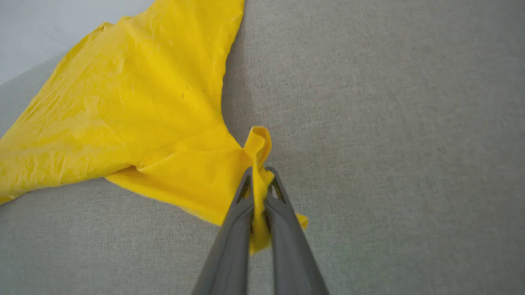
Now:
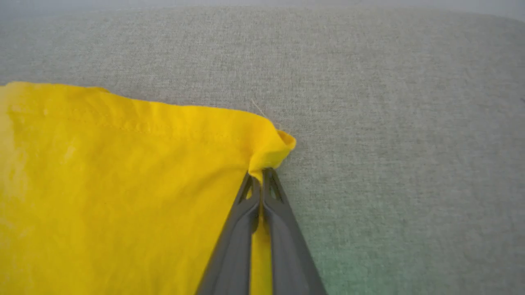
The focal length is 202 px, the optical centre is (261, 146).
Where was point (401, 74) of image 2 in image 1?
out of view
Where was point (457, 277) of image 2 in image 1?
[331, 9]
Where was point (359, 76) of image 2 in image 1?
out of view
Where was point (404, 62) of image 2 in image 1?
out of view
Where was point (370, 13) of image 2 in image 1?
out of view
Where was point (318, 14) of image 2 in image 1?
out of view
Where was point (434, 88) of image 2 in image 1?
out of view
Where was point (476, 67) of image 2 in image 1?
out of view
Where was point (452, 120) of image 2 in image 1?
out of view
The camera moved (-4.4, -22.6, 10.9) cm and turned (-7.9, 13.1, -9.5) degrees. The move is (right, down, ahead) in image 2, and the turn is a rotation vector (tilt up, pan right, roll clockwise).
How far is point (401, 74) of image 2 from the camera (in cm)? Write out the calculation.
In image 1: out of view, so can't triangulate
Depth ≈ 13.1 cm
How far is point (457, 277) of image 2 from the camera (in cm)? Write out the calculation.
In image 1: (331, 9)
Lens distortion: too large to triangulate
Depth ≈ 9.3 cm
